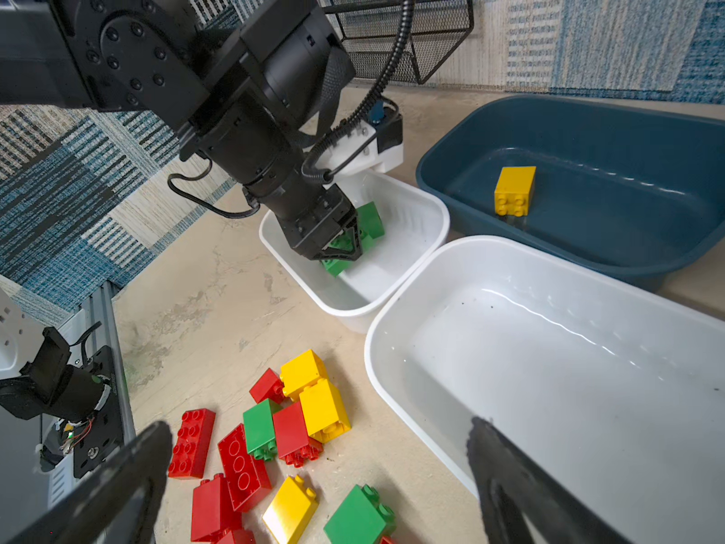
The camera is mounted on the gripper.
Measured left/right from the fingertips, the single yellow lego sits 0.210 meters to the right.
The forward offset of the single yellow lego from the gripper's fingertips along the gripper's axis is 0.261 meters.
